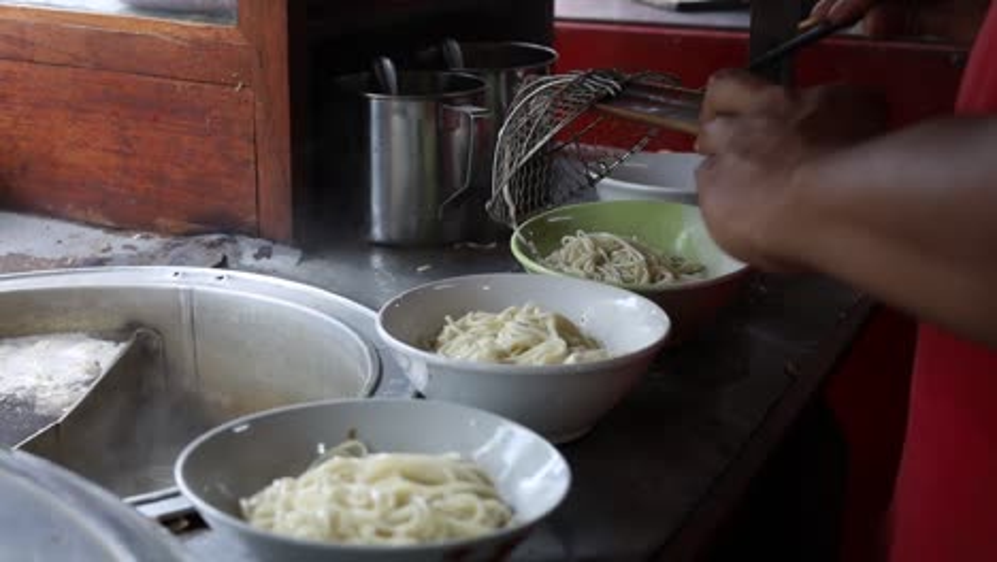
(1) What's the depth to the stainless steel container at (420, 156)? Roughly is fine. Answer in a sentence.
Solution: I'd estimate 1.4 m.
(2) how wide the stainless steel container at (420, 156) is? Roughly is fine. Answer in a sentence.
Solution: That'd be about 0.1 m.
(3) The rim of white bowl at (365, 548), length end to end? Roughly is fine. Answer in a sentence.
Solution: It's 0.2 m long.
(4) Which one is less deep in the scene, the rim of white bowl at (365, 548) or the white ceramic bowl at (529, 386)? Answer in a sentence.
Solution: The rim of white bowl is closest.
